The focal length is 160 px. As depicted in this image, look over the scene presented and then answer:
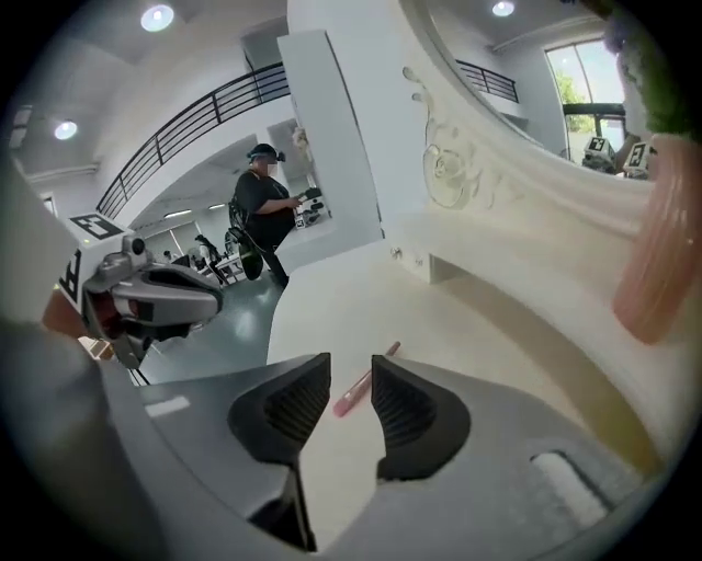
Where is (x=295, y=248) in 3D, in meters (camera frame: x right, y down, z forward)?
(-0.299, -0.149, 0.867)

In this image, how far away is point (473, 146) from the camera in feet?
0.585

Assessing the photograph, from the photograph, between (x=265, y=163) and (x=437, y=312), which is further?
(x=265, y=163)

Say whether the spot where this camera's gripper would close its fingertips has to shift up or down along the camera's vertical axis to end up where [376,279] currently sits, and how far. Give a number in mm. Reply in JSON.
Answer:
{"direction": "up", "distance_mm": 44}

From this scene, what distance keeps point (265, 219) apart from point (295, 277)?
3.259ft

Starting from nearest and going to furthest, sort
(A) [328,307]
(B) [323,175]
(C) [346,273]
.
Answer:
(A) [328,307] < (C) [346,273] < (B) [323,175]

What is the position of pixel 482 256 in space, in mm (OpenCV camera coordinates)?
(150, -21, 160)

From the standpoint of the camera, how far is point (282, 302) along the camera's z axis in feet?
1.237

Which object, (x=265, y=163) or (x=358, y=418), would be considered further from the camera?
(x=265, y=163)

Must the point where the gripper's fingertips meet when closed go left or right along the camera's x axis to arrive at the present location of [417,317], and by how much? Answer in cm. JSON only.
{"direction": "right", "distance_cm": 10.5}

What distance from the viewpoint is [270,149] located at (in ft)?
3.492

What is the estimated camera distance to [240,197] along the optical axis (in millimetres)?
1073

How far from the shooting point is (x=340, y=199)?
78.6cm

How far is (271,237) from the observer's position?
1.268 meters

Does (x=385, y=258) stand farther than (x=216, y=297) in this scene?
Yes

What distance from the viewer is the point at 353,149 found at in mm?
687

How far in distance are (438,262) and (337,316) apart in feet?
0.638

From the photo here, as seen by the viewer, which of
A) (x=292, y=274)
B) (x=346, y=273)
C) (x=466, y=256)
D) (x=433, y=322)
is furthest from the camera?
(x=292, y=274)

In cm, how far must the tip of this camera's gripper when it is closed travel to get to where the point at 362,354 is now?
11.4

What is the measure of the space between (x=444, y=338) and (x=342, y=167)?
81.9cm

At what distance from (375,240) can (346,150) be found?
0.490 meters

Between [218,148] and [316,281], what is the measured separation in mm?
3398

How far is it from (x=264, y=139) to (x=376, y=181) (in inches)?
104.72

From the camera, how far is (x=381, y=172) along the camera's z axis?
62.6 centimetres

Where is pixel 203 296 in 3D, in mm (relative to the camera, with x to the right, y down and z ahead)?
(-129, 18, 116)

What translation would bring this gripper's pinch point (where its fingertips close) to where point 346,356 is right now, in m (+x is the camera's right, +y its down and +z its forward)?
(0.000, 0.056, 0.103)

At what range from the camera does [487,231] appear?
203 millimetres
